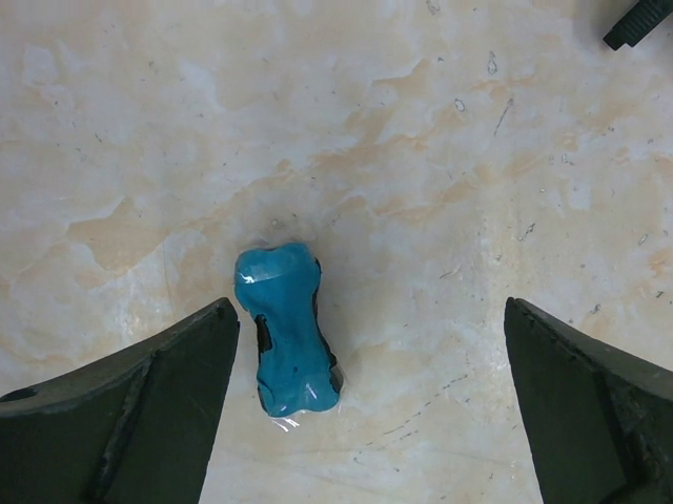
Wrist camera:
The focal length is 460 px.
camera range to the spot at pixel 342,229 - 8 inches
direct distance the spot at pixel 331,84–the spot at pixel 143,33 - 3 inches
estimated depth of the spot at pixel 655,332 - 9 inches
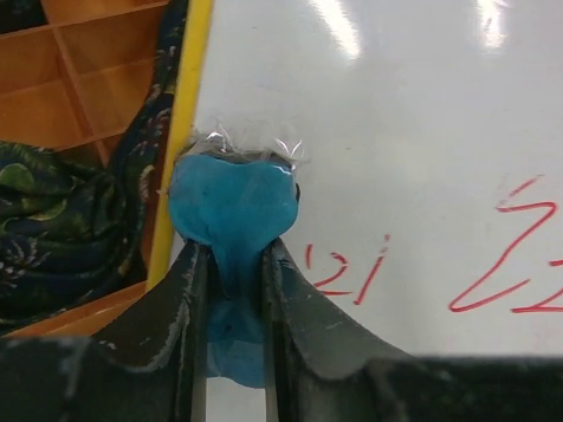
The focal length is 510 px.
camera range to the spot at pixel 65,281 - 9 inches
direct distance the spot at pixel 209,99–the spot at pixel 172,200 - 1 inch
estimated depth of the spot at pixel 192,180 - 5 inches
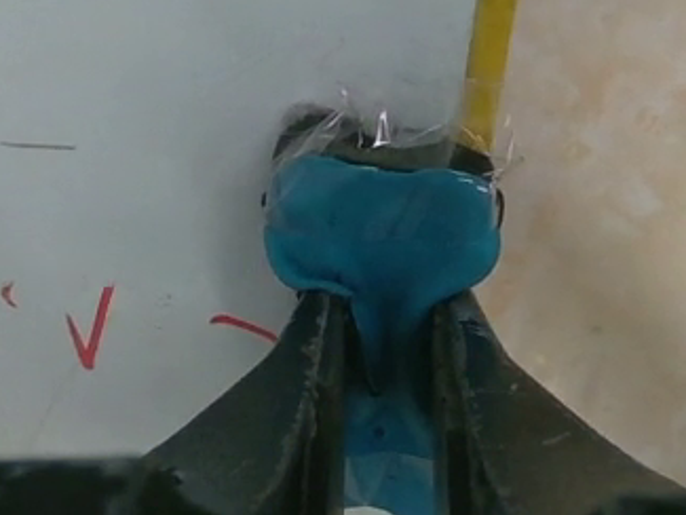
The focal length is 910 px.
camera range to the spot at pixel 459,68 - 5 inches
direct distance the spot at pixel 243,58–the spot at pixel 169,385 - 3 inches
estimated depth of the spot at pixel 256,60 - 5 inches
